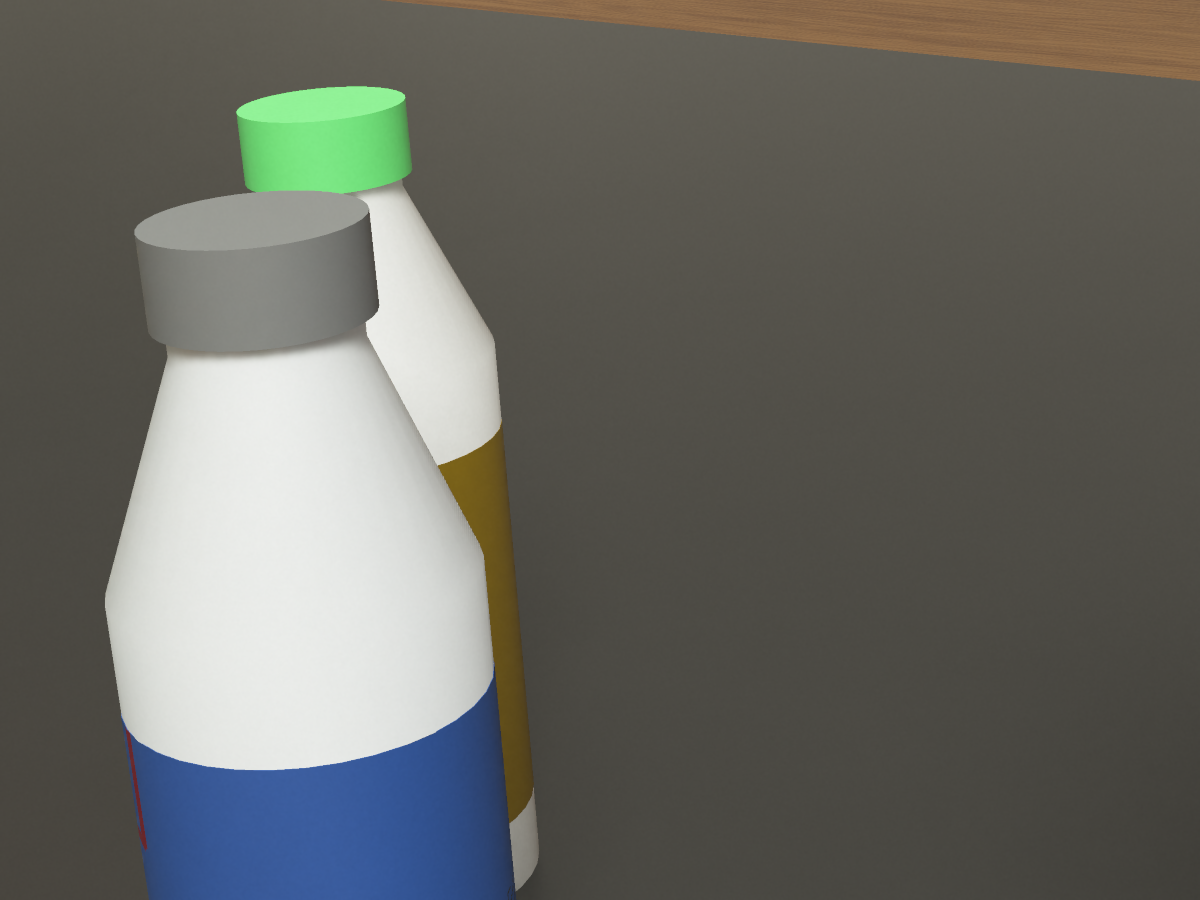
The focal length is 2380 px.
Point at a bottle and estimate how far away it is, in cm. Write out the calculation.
Pixel: (297, 585)
Edge pixels: (111, 571), (475, 537)
Apparent size = sqrt((475 - 111)^2 + (571 - 537)^2) = 366 px
True size: about 4.8 cm
Distance = focal length * true size / apparent size = 2380 * 4.8 / 366 = 31.2 cm
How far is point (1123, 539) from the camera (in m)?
0.603
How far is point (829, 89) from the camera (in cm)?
115.3
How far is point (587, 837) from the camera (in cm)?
47.8
